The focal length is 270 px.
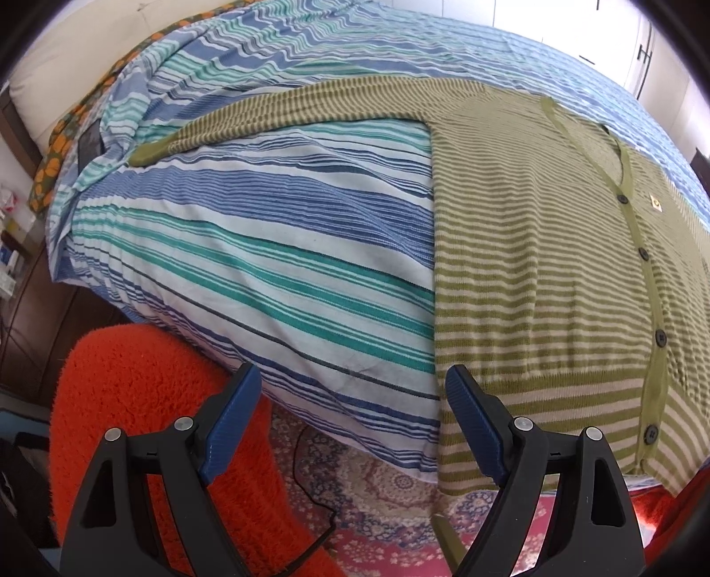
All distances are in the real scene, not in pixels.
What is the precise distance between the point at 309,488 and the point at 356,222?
0.593 meters

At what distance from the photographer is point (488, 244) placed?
163 mm

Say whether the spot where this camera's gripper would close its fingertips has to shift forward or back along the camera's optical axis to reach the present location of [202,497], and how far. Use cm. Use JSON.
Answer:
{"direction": "back", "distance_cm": 8.7}

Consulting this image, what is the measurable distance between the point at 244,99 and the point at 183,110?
141mm

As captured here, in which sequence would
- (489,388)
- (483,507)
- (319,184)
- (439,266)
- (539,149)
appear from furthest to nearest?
(483,507), (539,149), (319,184), (439,266), (489,388)

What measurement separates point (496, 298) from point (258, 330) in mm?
145

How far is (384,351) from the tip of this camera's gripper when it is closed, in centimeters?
2.7

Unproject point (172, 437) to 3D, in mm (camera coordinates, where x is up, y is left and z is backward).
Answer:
(-43, 54, -61)

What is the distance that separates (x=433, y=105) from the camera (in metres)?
0.275

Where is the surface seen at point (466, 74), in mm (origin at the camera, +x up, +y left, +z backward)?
(400, -209, -349)

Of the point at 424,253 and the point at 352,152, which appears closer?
the point at 424,253

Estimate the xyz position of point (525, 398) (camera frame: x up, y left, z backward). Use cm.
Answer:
(-6.1, -9.9, -12.5)

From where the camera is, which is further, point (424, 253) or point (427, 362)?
point (424, 253)

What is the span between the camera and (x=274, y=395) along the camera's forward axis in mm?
172

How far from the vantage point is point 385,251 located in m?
0.169

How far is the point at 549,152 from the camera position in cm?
22.3

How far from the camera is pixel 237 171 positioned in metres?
0.227

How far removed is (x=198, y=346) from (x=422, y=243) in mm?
187

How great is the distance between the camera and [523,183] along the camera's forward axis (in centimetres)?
18.7

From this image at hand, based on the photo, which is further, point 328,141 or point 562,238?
point 328,141

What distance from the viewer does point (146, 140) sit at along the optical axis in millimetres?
331

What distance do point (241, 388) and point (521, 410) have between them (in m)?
0.145

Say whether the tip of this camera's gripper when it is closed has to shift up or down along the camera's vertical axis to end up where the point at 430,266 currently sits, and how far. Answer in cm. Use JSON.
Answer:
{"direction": "up", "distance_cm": 5.1}

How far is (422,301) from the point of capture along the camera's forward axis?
15.6cm

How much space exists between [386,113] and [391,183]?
127 mm

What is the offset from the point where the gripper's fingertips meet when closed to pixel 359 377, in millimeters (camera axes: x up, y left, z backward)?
(-13, -4, -17)

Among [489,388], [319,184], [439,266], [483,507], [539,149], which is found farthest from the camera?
[483,507]
